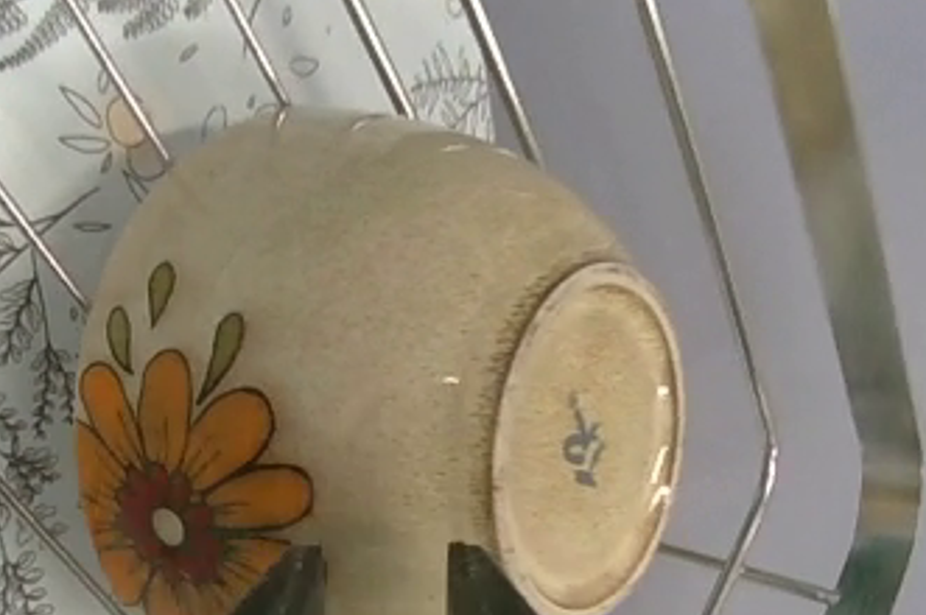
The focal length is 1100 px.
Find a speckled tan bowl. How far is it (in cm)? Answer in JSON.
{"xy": [337, 348], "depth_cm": 15.0}
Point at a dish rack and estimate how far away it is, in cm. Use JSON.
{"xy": [857, 278], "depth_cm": 21.2}
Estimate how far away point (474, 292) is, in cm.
15.2
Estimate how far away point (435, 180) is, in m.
0.16
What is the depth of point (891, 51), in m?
0.27
